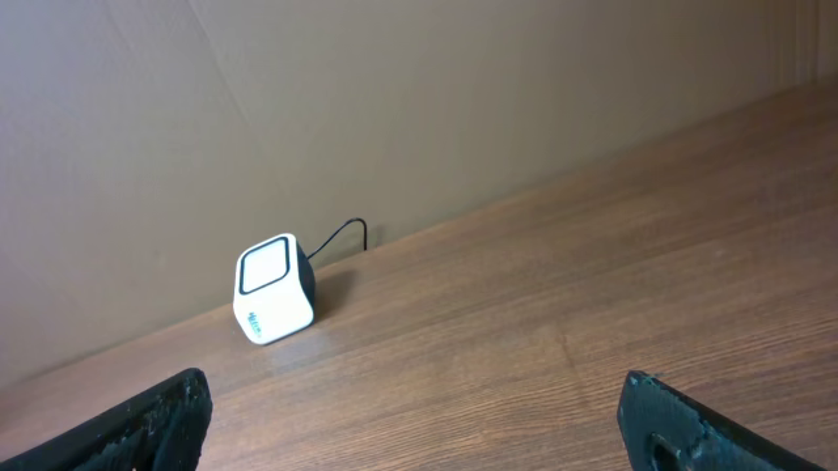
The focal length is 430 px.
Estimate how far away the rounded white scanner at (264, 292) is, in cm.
51.6
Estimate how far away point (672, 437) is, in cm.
7.5
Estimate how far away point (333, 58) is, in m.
0.558
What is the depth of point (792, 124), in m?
0.481
